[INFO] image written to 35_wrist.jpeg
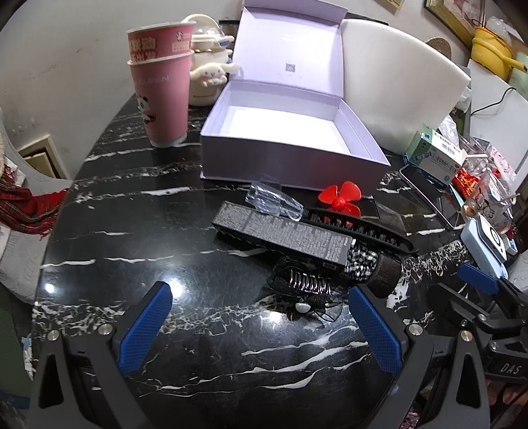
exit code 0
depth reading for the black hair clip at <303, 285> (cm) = 15.0
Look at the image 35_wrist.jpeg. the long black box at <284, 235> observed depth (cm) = 16.6
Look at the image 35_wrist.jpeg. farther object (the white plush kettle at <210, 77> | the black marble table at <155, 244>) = white plush kettle
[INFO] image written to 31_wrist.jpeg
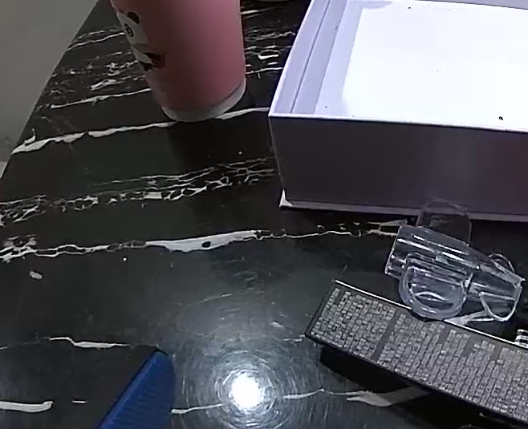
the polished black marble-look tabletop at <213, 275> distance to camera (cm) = 23.2
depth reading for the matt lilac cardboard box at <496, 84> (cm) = 27.8
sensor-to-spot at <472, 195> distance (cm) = 21.2
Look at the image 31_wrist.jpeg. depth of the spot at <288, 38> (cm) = 35.3
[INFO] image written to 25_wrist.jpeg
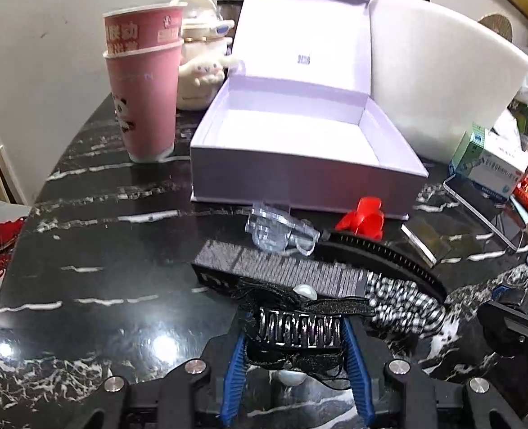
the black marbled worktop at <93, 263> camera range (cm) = 19.6
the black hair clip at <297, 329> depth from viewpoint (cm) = 9.9
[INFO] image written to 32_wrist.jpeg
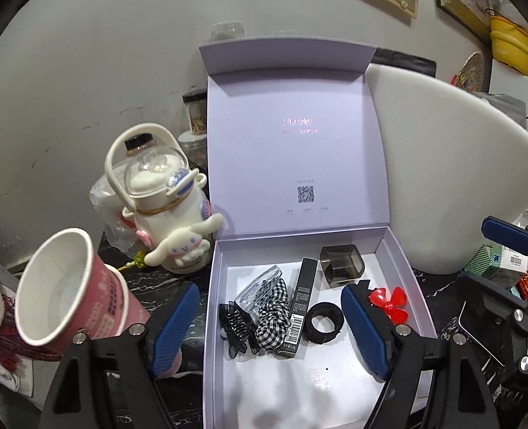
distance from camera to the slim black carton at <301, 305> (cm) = 21.5
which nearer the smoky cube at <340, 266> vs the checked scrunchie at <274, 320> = checked scrunchie
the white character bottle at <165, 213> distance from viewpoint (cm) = 21.0
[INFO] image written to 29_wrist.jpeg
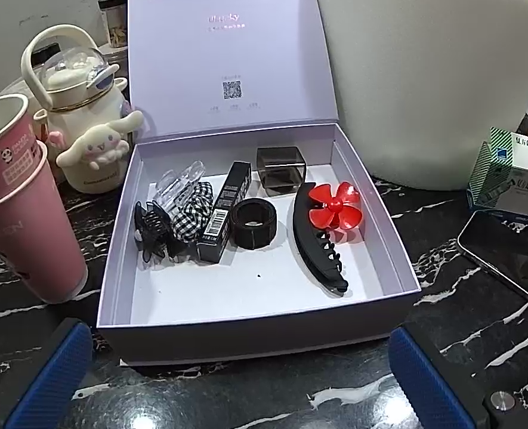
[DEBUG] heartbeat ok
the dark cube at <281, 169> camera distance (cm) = 37.1
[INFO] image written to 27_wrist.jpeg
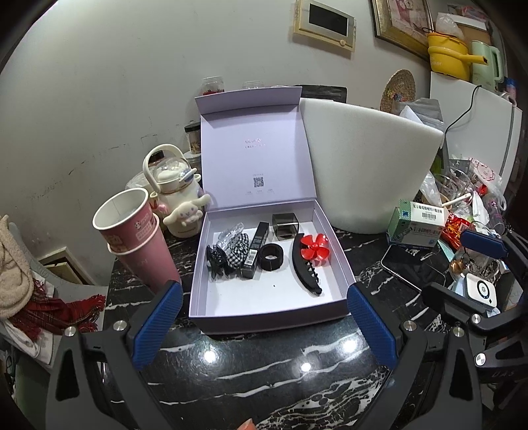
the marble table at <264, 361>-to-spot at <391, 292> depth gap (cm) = 5.2
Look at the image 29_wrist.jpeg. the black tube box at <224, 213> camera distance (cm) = 33.0
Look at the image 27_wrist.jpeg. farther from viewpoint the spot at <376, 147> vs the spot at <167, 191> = spot at <167, 191>
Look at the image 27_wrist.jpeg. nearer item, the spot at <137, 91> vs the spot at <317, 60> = spot at <137, 91>
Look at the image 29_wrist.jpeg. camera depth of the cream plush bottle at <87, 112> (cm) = 32.4
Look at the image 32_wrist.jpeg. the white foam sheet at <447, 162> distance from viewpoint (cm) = 17.6
